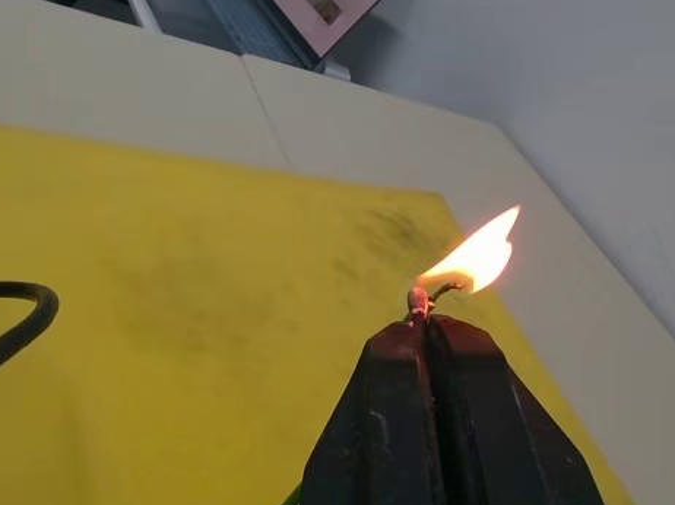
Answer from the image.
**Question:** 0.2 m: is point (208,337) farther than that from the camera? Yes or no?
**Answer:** yes

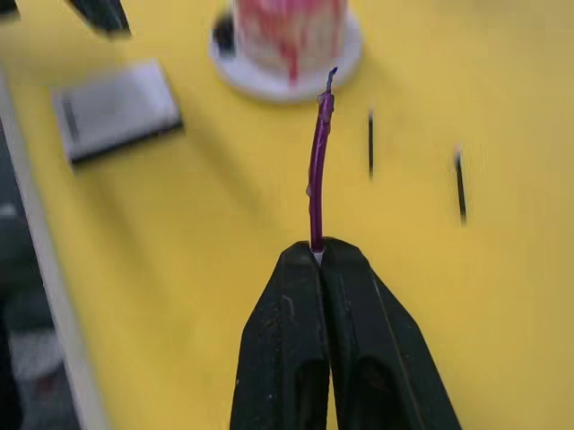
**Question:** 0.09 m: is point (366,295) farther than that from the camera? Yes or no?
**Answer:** no

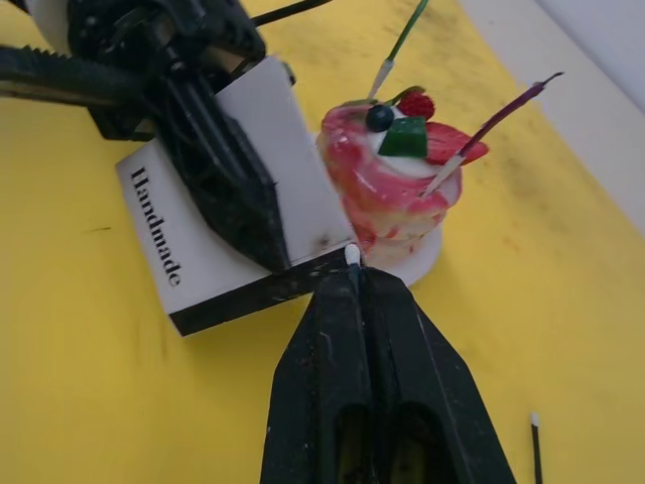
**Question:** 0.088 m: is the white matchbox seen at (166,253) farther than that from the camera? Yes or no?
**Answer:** yes

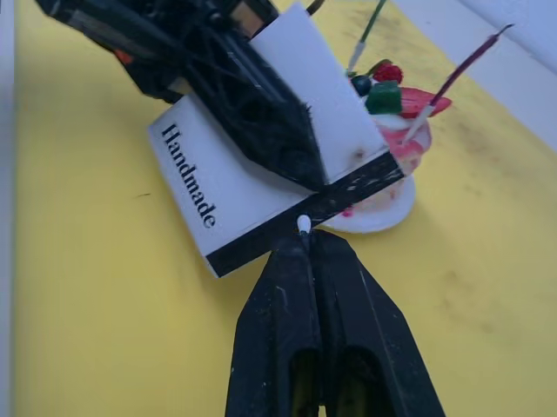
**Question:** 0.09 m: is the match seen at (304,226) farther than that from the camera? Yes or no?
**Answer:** yes

